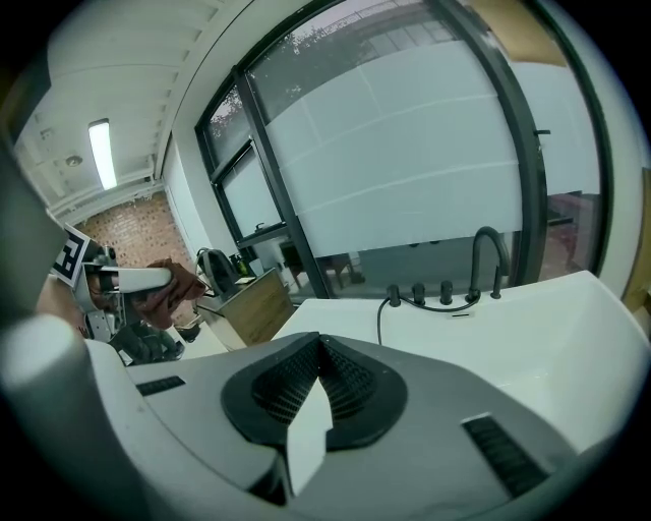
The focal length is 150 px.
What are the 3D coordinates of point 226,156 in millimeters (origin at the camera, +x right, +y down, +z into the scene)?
(-991, -1047, 1215)

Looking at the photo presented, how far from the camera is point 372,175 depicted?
0.828 metres

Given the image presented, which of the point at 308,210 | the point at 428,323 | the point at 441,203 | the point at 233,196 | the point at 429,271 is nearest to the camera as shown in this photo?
the point at 428,323

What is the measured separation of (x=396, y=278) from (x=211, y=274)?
51.52 inches

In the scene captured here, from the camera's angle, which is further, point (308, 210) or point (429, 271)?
point (308, 210)

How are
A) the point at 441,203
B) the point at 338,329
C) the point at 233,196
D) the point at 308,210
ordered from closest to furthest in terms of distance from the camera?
the point at 338,329
the point at 441,203
the point at 308,210
the point at 233,196

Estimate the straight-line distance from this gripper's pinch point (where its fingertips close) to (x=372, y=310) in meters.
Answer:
0.554

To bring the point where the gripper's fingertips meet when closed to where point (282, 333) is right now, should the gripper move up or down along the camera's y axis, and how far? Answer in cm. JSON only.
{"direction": "down", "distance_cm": 28.5}

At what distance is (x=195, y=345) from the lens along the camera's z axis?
1.567 metres

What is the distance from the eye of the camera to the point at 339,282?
4.437 feet

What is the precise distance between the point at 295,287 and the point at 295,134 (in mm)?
1409

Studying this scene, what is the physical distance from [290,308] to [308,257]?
0.439 meters

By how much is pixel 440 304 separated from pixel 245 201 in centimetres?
168.8

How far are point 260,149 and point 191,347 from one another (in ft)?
8.240

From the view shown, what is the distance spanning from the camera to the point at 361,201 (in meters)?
0.932

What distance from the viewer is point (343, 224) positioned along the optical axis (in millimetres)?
1058

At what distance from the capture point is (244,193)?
1.334 metres

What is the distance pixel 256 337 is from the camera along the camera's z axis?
0.842 m

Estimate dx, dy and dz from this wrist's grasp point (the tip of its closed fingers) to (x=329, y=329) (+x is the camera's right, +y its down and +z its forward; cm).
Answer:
(2.4, 23.9, 51.2)

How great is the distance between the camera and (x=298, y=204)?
1142mm

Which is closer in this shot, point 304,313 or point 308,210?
point 304,313

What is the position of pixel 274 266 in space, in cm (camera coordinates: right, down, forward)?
(-57.2, 6.6, 167.9)

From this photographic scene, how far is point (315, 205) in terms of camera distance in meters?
1.081

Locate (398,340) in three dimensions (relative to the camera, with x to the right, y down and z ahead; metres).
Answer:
(0.310, 0.339, 0.573)

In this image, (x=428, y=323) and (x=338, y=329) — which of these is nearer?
(x=428, y=323)

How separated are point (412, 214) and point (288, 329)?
0.927m

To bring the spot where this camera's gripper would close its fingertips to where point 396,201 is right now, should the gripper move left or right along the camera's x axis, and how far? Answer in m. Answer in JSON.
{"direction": "right", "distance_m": 0.431}
